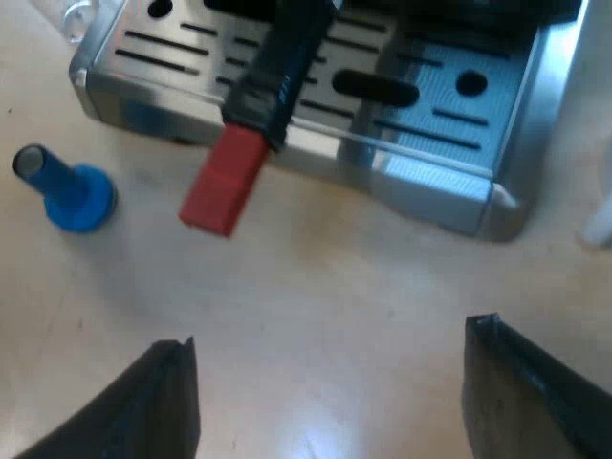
<question>how long the round blue tamper at column 79, row 195 is? Give it in m. Use a full sentence.</question>
<answer>Judging from the image, the round blue tamper at column 79, row 195 is about 0.071 m long.</answer>
